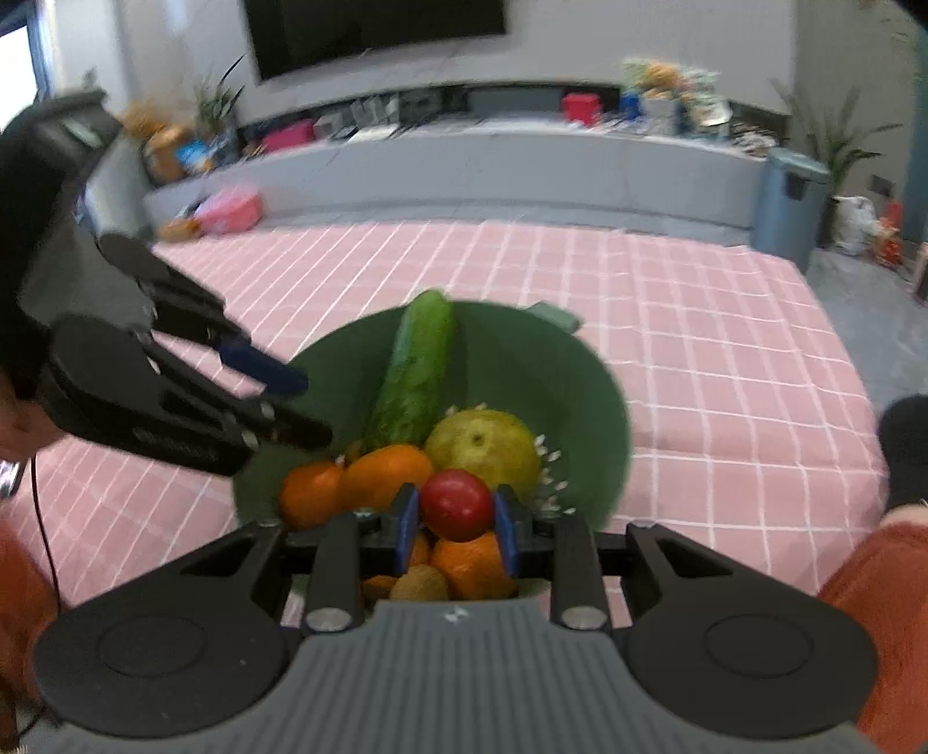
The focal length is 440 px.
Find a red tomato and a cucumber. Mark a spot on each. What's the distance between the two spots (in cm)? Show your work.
Red tomato: pixel (456, 501), depth ≈ 14.0 cm
Cucumber: pixel (404, 417), depth ≈ 22.8 cm
Gap in the image plane ≈ 3.6 cm
Depth gap = 22.8 − 14.0 = 8.8 cm
Straight-line distance = √(gap in the image plane² + depth gap²) = √(3.6² + 8.8²) = 9.5 cm
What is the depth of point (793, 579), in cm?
18.1
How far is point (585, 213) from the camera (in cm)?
150.9
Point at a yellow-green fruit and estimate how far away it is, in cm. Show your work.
Location: (488, 443)
Edges: (436, 427), (539, 466)
Apparent size = √((539 − 436)² + (466 − 427)²) = 110 px
True size ≈ 5.5 cm
Depth = focal length × true size ÷ apparent size = 440 × 5.5 ÷ 110 = 22.0 cm
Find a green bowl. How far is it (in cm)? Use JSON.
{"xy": [520, 362], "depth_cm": 26.2}
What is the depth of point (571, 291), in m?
0.40
